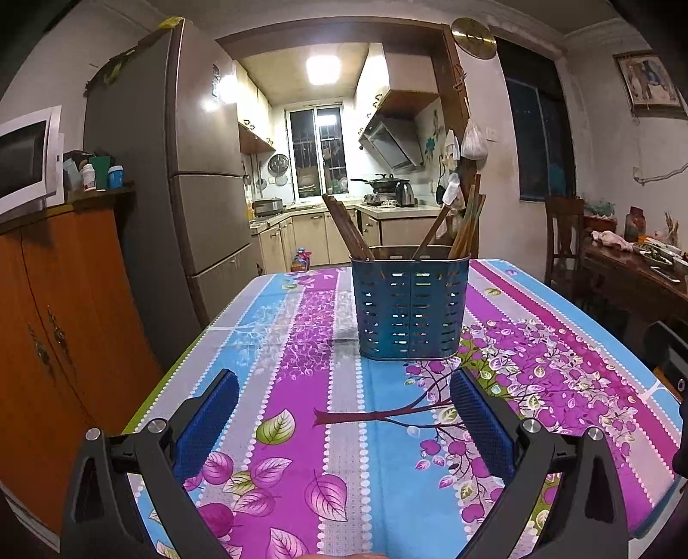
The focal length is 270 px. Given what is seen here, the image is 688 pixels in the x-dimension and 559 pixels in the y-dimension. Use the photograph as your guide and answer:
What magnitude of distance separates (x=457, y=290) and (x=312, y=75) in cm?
300.8

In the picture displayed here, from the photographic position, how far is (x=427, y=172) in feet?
6.75

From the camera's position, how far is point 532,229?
148.5 centimetres

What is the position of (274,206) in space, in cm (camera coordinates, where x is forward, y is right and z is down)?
(288.9, -78.5, -99.7)

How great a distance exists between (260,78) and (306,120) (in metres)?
1.19

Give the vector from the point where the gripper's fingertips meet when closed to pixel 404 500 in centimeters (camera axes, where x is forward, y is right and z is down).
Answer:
(3.7, 5.2, 14.0)

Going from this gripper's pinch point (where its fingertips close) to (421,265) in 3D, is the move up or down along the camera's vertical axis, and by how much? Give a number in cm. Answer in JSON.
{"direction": "up", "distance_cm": 6.7}

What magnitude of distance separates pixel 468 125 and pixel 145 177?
164.1 cm

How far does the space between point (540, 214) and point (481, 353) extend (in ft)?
5.80

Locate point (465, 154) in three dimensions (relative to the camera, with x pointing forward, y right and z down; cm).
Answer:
(126.6, 70.8, -80.3)

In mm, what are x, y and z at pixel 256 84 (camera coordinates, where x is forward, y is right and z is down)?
(2108, -939, -2260)

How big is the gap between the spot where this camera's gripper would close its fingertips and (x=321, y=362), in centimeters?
24.8

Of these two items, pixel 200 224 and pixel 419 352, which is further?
pixel 200 224

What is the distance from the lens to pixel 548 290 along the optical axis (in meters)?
0.49

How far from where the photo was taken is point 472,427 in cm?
8.5

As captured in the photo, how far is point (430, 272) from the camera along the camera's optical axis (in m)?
0.30

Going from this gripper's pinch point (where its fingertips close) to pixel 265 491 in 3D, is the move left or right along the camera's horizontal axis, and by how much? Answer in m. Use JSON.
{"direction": "left", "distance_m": 0.071}

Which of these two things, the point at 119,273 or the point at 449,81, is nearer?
the point at 119,273

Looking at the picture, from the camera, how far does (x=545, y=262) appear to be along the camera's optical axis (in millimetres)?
1580

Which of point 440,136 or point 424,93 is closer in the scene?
point 424,93

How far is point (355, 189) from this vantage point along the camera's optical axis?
134.51 inches

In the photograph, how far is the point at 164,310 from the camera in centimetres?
84.7

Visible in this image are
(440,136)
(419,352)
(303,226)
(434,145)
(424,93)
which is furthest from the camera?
(303,226)

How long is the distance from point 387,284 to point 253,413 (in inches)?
8.87

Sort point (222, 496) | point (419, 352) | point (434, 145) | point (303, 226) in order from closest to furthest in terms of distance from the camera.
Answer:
point (222, 496) → point (419, 352) → point (434, 145) → point (303, 226)

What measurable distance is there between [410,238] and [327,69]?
2.06 metres

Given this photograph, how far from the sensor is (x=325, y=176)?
3411mm
